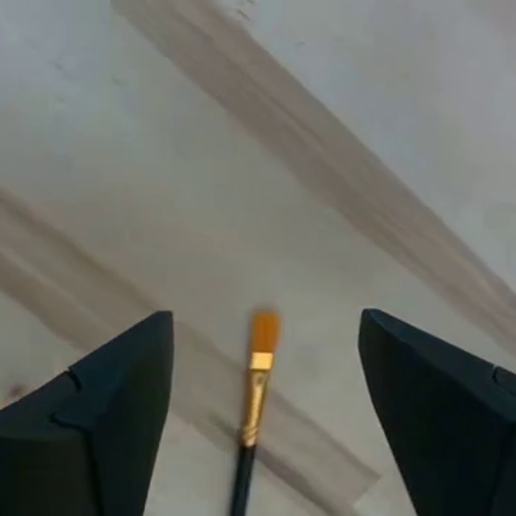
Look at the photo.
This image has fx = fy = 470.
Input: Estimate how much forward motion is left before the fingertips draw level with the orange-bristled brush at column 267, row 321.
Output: 27 millimetres
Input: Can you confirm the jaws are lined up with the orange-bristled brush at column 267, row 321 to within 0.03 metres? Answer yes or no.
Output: Yes
